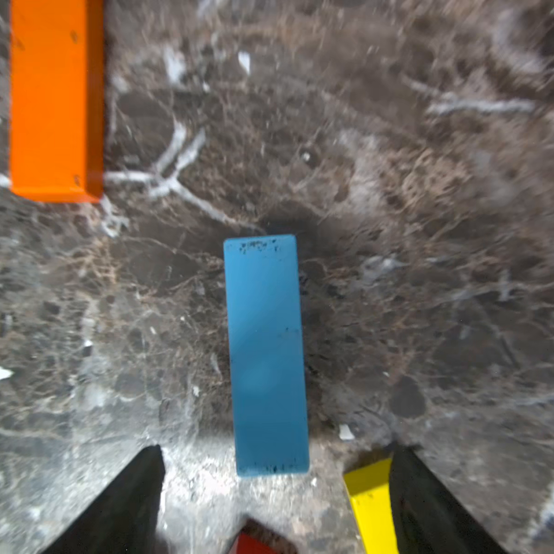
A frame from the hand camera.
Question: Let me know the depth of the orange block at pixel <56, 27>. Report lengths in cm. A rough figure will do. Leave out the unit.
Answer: 12

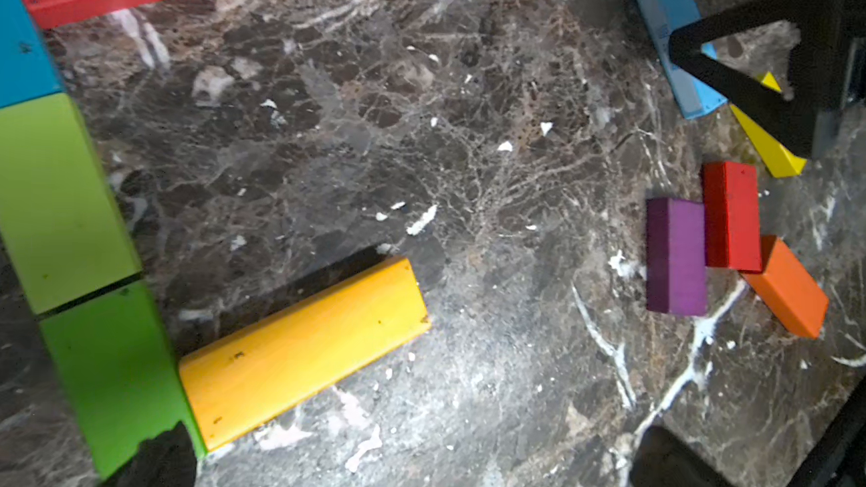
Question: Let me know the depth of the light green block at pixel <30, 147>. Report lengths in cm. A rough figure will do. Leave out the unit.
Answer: 14

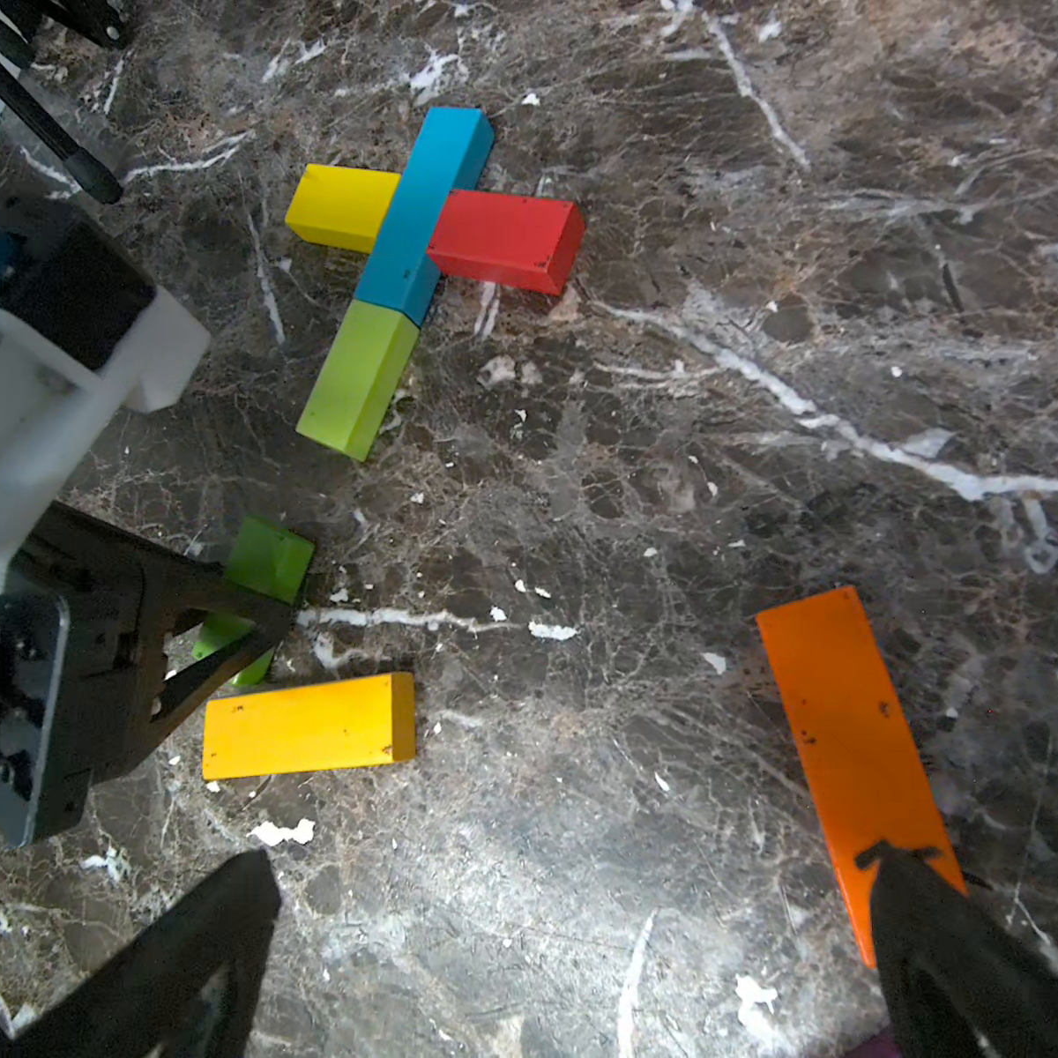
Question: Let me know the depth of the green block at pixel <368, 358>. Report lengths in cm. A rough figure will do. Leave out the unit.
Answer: 25

